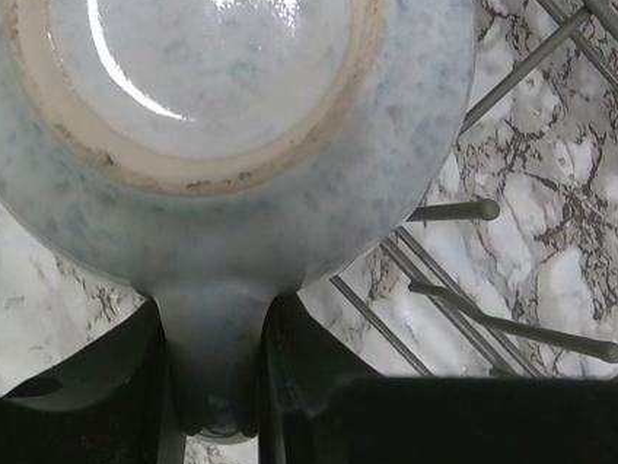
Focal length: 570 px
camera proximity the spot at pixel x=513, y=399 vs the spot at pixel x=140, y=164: the spot at pixel x=513, y=399
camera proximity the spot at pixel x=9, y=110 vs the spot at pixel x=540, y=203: the spot at pixel x=9, y=110
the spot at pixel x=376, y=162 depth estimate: 103 mm
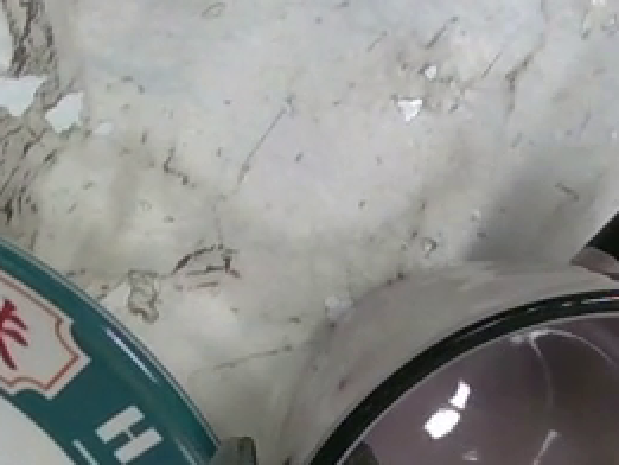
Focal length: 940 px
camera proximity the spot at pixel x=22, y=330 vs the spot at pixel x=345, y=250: the spot at pixel x=22, y=330
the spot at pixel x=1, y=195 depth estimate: 189 mm
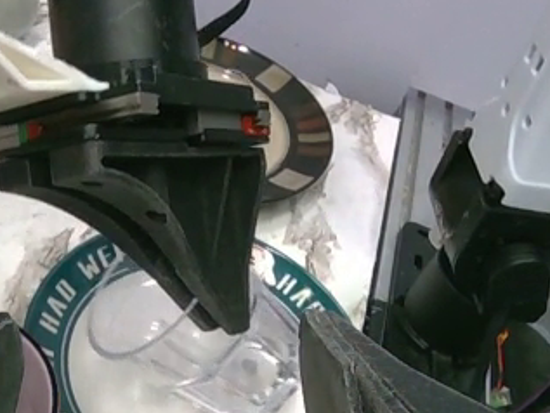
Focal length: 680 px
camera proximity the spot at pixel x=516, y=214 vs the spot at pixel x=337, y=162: the spot at pixel x=516, y=214
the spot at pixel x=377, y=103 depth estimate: 727 mm
